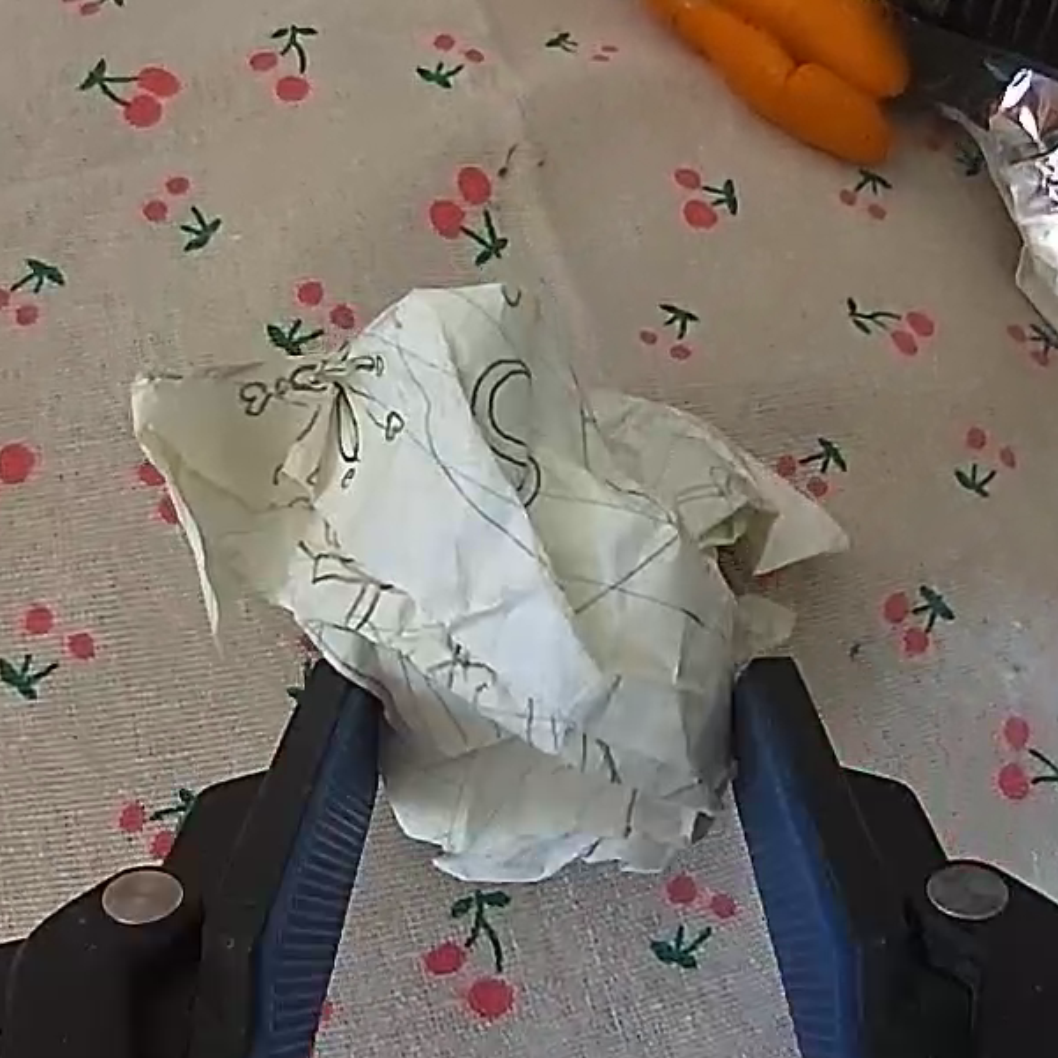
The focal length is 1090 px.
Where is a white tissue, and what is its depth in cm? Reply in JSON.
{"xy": [481, 532], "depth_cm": 9.5}
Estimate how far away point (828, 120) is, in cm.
19.1
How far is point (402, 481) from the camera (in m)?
0.10
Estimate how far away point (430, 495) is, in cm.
9.7
